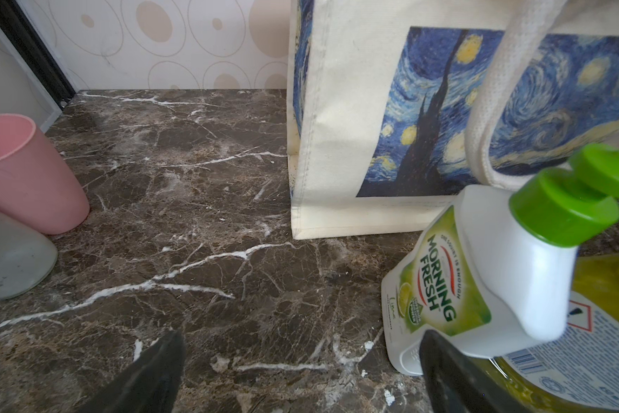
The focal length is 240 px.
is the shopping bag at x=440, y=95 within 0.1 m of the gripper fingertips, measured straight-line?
no
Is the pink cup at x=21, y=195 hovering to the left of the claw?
yes
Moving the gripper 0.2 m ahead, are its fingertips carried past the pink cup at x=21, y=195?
yes
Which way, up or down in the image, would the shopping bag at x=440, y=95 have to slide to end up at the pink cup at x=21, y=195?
down
